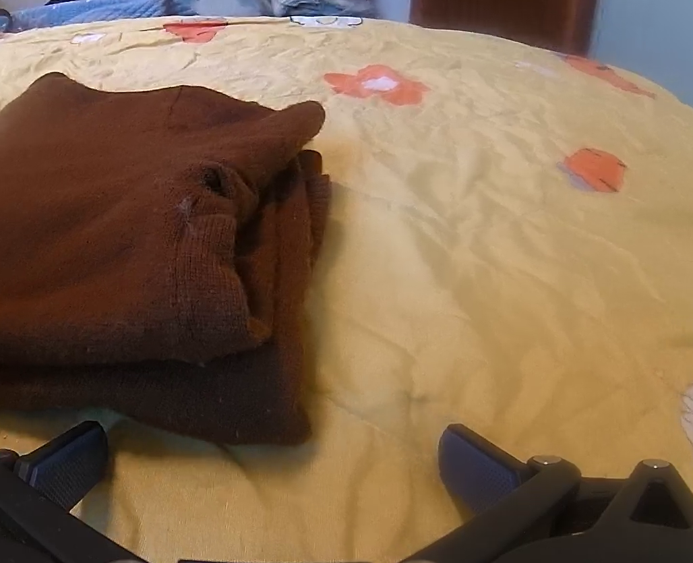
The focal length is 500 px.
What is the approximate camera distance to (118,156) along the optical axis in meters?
0.208

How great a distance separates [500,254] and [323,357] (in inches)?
4.19

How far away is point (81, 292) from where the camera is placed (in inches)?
5.03

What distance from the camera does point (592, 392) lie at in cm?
16.6

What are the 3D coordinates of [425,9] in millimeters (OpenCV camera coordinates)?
(429, -1350, 2220)

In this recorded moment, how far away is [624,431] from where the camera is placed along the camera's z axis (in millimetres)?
152

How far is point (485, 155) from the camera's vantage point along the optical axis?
0.314 metres

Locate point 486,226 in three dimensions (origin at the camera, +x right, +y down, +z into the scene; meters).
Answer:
(0.071, -0.028, 0.244)

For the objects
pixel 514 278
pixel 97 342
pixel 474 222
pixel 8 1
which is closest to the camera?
pixel 97 342

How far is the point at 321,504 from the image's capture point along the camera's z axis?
12.5 cm

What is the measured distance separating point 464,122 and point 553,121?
9.5cm

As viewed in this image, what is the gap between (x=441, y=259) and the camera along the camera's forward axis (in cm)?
21.8

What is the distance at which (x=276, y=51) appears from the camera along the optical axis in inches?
19.34

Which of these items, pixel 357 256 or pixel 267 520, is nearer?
pixel 267 520

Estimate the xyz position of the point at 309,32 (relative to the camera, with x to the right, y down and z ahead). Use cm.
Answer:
(-3.8, -31.1, 57.0)

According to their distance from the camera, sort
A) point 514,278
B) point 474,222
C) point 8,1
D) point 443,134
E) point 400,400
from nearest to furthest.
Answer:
point 400,400
point 514,278
point 474,222
point 443,134
point 8,1

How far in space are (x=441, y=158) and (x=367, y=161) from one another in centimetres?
5.0

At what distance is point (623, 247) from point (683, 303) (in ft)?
0.156

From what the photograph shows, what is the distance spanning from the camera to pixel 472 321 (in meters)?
0.188

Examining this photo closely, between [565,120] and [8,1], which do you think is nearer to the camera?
[565,120]

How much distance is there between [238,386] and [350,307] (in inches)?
2.77

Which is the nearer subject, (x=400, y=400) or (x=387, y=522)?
(x=387, y=522)

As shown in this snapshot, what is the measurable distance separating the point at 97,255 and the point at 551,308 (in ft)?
0.572
